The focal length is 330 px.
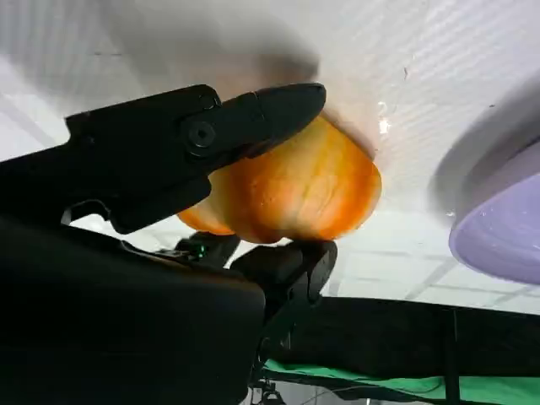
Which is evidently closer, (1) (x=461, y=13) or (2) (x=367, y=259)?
(1) (x=461, y=13)

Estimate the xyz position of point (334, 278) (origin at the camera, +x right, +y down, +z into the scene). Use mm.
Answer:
(69, 77, 353)

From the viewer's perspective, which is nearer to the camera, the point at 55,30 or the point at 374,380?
the point at 55,30

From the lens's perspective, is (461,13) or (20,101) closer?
(461,13)

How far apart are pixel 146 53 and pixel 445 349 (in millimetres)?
709

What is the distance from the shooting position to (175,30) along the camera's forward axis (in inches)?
4.45

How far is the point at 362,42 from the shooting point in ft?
0.35

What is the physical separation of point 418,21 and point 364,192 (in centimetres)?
6.6

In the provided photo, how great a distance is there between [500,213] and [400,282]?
170mm

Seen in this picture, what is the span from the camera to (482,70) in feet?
0.36

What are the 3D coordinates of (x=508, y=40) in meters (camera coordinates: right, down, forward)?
(0.071, -0.050, 0.098)

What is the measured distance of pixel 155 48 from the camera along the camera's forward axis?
0.12 meters

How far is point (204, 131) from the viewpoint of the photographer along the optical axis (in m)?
0.08

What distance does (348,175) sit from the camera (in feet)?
0.43

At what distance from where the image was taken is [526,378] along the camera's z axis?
0.60 m

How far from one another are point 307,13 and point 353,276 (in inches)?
11.09

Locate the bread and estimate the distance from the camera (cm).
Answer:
[295,189], 12.3 cm

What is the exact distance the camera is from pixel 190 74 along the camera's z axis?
129 mm
